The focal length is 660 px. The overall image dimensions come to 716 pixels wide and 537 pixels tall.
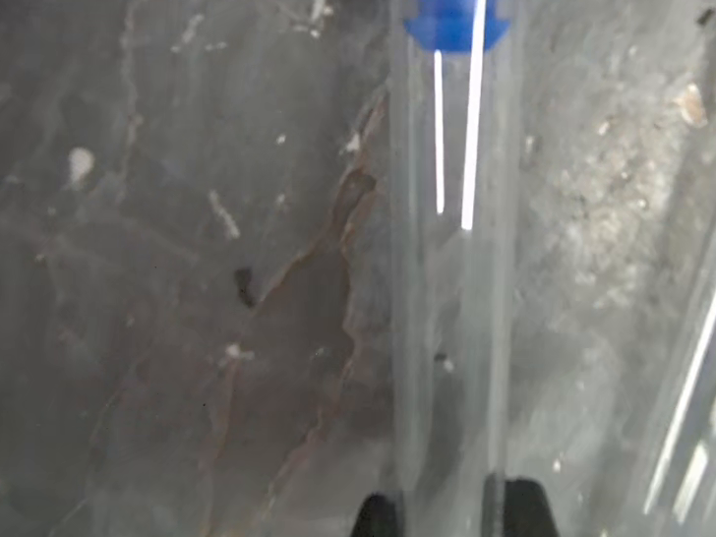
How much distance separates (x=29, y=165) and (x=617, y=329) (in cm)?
9.0

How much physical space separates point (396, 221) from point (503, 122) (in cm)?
2.1

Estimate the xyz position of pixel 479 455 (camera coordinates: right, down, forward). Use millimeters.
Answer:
(20, 28, 110)

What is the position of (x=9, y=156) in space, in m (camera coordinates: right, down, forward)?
(-0.048, -0.015, 0.098)

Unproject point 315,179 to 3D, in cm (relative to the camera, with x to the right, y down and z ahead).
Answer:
(-0.6, -1.2, 9.6)

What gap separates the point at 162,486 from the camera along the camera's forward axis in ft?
0.389

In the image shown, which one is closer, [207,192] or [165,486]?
[207,192]

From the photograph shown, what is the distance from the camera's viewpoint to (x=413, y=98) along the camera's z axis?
0.089m

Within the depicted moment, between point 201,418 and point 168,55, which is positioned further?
point 201,418

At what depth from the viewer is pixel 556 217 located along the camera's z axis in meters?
0.096

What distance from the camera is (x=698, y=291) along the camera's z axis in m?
0.099

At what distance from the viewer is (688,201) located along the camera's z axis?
0.093 meters

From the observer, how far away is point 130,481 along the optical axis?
11.9cm

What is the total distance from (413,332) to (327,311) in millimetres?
14

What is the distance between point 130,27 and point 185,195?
0.075 ft

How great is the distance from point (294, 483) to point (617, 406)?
0.054 m

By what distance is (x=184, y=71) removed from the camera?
0.091 meters

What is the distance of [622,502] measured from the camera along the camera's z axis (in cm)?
11.5

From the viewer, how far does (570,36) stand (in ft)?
0.279

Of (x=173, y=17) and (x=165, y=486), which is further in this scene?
(x=165, y=486)
